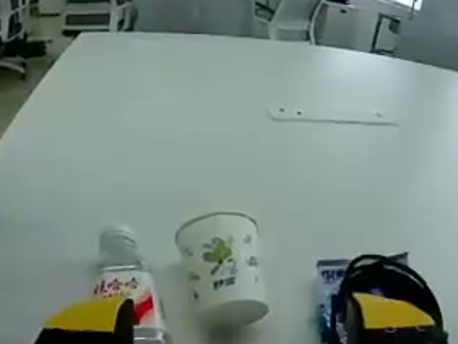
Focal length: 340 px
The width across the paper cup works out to 2.3 inches.
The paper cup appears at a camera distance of 9.4 inches.
